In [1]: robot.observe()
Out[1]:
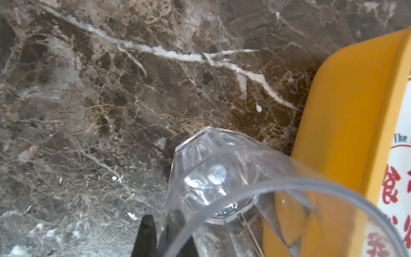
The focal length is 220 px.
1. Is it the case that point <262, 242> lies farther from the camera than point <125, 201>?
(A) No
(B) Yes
B
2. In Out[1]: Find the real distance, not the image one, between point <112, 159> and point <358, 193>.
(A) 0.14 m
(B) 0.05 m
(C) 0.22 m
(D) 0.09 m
A
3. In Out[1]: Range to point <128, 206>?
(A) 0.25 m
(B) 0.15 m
B
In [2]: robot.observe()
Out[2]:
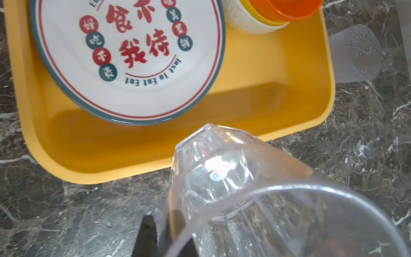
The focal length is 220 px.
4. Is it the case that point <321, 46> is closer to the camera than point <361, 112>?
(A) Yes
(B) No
A
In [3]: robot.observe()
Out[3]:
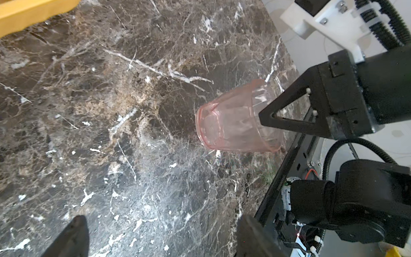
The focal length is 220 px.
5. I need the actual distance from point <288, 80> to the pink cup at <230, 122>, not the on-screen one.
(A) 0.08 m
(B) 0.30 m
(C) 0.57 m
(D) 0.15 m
B
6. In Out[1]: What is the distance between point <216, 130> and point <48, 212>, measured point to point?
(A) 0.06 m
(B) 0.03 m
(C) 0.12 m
C
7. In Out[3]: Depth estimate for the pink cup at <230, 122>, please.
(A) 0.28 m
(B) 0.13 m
A
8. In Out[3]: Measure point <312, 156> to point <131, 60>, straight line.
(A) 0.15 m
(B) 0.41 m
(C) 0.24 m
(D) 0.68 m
B
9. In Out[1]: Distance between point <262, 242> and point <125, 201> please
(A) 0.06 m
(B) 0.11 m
B
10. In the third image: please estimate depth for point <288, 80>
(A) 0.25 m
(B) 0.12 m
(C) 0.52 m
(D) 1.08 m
C
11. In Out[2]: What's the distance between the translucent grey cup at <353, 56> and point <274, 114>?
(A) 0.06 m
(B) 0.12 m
B
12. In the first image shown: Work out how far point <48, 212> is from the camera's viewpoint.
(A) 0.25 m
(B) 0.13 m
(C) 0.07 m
B
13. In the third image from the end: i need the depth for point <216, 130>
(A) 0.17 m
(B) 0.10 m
A
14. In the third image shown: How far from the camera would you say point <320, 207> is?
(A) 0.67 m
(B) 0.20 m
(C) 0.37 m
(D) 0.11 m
C
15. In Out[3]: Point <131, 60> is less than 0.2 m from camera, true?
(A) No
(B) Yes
A
